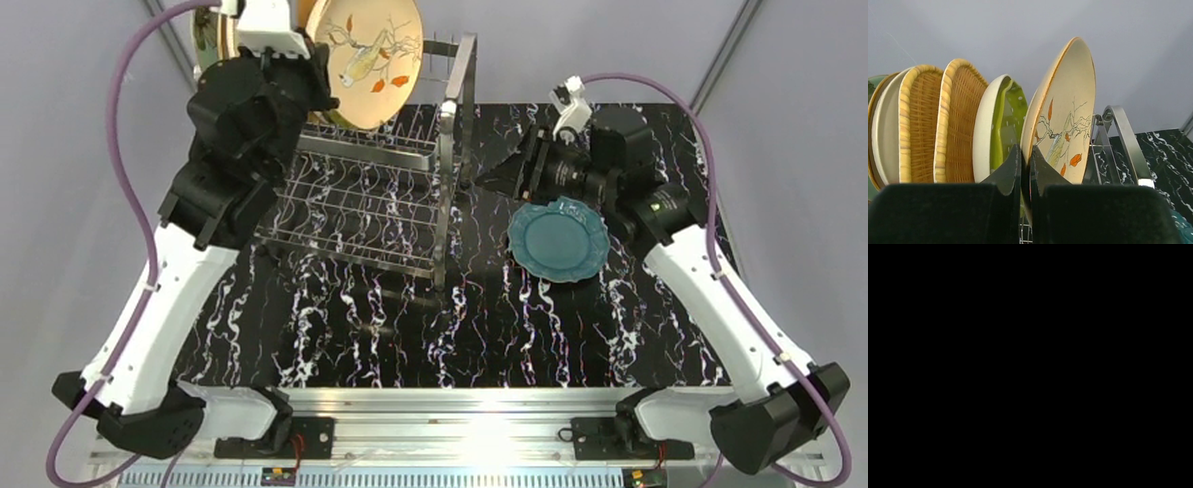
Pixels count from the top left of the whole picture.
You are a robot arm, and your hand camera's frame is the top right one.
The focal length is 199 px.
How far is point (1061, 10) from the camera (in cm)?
47.6
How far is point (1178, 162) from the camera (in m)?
0.750
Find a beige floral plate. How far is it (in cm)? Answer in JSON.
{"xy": [1066, 117], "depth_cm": 22.7}
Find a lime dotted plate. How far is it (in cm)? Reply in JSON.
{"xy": [1005, 127], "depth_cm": 22.5}
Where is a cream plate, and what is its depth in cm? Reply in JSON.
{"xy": [883, 137], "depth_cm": 20.5}
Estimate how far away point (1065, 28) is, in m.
0.507
